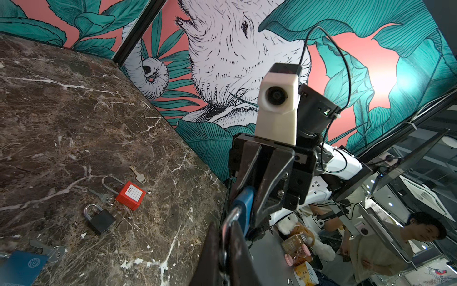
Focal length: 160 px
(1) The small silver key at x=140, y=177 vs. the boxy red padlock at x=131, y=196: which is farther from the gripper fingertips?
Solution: the small silver key
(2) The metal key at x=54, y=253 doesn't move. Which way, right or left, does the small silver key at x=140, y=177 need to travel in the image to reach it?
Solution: left
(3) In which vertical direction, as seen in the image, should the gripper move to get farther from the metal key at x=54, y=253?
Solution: up
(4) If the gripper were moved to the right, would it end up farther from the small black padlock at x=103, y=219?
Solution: yep
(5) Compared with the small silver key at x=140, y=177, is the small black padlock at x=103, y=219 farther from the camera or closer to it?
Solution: closer
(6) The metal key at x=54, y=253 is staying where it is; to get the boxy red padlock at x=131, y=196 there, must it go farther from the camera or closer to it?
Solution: closer
